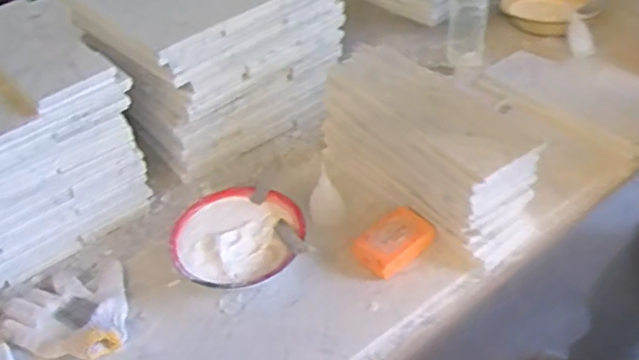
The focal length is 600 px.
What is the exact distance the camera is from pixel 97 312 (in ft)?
2.32

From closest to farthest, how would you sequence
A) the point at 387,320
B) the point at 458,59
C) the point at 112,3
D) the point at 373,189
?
the point at 387,320
the point at 373,189
the point at 112,3
the point at 458,59

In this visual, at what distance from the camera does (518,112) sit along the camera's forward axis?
95.0 centimetres

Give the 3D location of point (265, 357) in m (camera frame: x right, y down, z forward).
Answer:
(-0.061, 0.199, 0.679)

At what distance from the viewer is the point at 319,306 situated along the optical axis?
0.72 metres

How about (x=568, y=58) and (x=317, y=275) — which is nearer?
(x=317, y=275)

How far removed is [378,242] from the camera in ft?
2.45

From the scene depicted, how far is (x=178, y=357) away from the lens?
688mm

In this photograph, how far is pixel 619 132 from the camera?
893 millimetres

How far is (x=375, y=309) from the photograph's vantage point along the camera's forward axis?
71.8cm

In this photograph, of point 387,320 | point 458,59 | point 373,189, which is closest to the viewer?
point 387,320

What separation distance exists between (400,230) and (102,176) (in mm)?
402

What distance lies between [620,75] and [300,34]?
549 millimetres

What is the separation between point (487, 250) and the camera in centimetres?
74.3

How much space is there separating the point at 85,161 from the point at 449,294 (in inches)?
19.45

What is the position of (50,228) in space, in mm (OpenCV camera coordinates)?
(-353, 64, 793)

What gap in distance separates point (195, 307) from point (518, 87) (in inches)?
24.82

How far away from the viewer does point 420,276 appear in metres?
0.75

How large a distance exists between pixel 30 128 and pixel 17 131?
14 millimetres

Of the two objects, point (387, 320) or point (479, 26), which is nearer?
point (387, 320)

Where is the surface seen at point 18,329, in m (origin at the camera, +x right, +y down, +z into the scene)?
(-0.357, 0.177, 0.716)

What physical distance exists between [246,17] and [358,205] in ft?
1.00

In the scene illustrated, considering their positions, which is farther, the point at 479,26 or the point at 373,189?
the point at 479,26
